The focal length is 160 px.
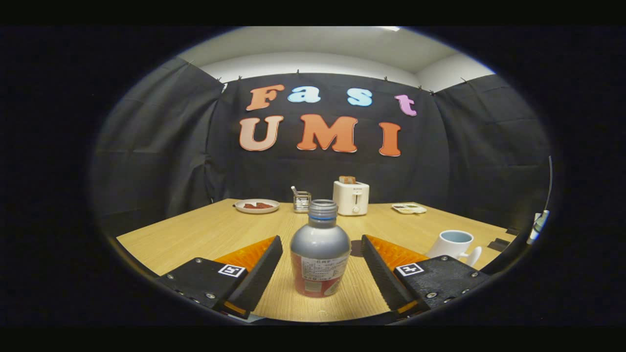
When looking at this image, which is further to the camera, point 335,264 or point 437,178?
point 437,178

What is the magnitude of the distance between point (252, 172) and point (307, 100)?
0.691 m

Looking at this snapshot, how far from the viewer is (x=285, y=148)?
1.007 m

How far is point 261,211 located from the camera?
64.1 cm

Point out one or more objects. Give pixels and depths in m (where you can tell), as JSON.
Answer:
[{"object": "pale wood-grain counter", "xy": [205, 234], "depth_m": 0.371}, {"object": "white ceramic cup", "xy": [455, 243]}]

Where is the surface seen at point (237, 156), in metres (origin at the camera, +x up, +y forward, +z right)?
(0.213, 1.022, -0.555)

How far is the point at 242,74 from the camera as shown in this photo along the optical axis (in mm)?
1008

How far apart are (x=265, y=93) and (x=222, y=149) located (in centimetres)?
57.2

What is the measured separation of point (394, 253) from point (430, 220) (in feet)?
2.158

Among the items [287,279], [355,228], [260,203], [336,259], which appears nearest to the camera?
[336,259]

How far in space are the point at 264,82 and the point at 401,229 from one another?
4.511 feet

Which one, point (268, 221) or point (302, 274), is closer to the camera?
point (302, 274)

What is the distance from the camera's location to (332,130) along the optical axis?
988 mm

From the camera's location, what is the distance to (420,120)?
3.105 feet

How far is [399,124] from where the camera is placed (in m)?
0.964

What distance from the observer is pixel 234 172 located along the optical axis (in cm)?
103.6

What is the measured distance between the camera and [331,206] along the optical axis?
0.549 feet

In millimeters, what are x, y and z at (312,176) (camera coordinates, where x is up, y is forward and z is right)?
(43, 1024, -25)
